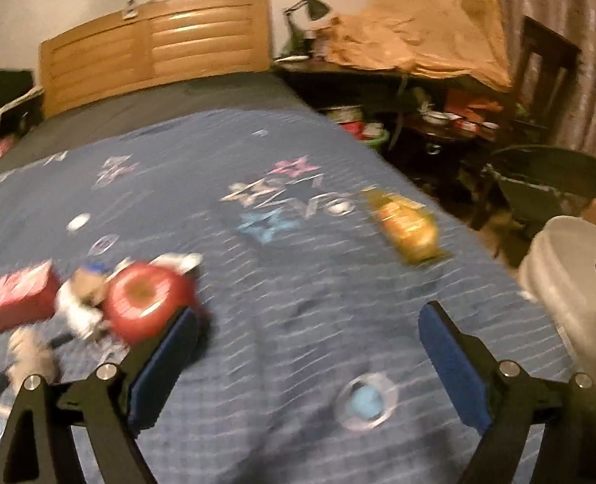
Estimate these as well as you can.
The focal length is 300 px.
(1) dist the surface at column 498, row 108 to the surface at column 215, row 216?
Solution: 50.7 inches
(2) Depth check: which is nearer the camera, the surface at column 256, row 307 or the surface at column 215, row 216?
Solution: The surface at column 256, row 307
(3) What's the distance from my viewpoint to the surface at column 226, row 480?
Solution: 5.2 inches
